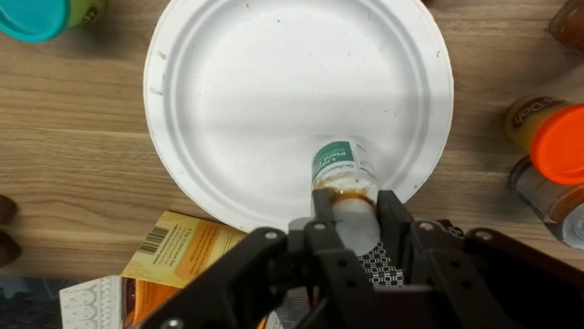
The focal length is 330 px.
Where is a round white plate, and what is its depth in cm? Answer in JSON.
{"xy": [292, 73], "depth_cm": 24.5}
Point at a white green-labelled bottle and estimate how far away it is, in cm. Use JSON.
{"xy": [345, 182], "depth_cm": 17.6}
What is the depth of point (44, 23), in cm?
19.2
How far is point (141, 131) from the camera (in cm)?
27.4
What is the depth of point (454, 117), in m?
0.252
